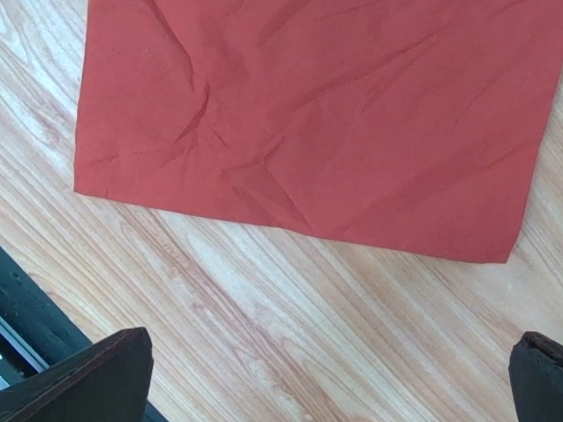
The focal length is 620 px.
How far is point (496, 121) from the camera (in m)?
0.27
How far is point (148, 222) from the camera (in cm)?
28.9
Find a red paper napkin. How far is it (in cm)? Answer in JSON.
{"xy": [329, 74], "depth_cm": 26.6}
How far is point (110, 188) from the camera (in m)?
0.28
